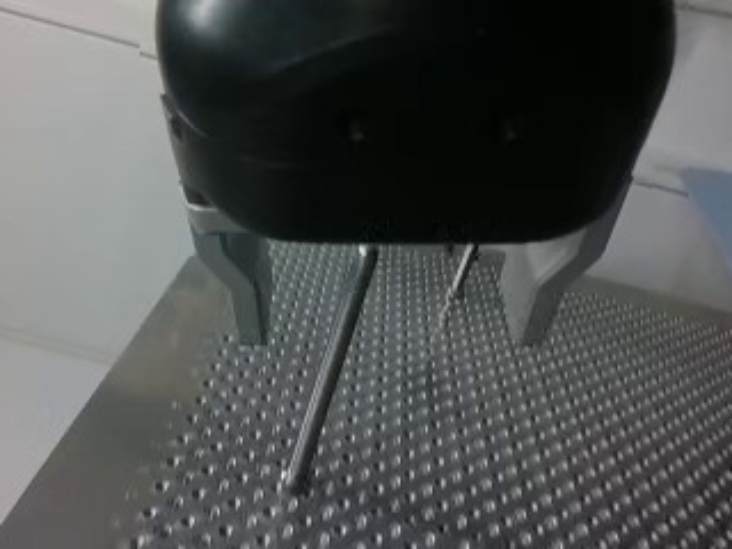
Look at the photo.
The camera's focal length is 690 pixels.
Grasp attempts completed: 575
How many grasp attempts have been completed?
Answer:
A total of 575 grasp attempts have been completed.
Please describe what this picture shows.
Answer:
A dark gripper with two grey fingers is positioned above a metallic surface covered in a regular pattern of small dots, on which a long thin rod and a shorter, thinner metal piece are visible.
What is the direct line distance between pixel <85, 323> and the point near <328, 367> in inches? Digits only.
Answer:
48.7
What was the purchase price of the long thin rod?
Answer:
The photo cannot show its price.
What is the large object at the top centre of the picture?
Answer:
It is the dark, rounded body of the gripper.
